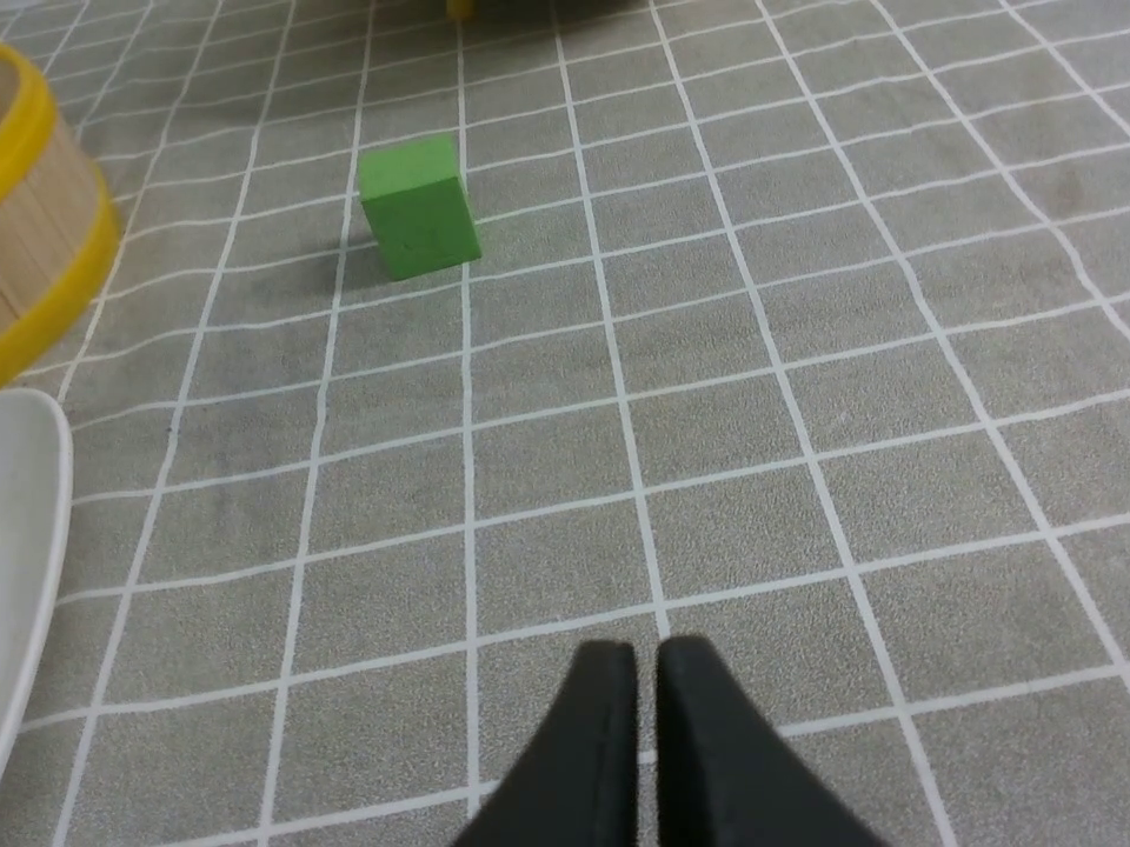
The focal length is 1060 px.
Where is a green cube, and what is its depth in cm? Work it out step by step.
Position in the image: (416, 207)
Edge pixels: (401, 145), (432, 271)
Apparent span = sqrt((432 - 401)^2 + (271 - 145)^2) = 130 px
True span: about 4.4 cm
Distance = focal length * true span / apparent span = 1060 * 4.4 / 130 = 35.9 cm
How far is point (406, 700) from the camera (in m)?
0.251
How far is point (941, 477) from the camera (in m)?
0.273
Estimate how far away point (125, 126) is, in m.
0.508
